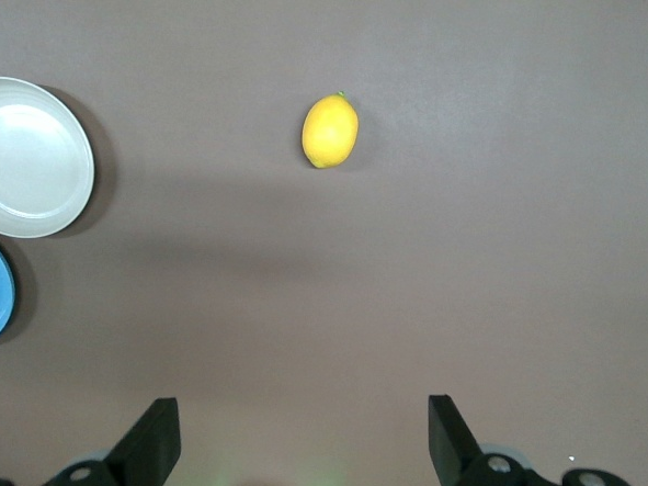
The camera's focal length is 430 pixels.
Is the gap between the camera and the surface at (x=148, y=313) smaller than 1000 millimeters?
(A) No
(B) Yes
(B)
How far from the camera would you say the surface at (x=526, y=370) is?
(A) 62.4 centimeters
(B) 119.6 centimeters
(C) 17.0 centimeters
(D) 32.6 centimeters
(A)
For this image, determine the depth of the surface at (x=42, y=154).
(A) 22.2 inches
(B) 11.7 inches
(A)
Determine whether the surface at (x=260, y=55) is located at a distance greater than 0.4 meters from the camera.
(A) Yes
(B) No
(A)
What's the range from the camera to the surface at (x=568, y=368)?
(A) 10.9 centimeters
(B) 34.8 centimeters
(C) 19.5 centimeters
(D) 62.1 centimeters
(D)
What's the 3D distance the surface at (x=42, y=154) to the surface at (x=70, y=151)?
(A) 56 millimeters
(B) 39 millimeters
(B)
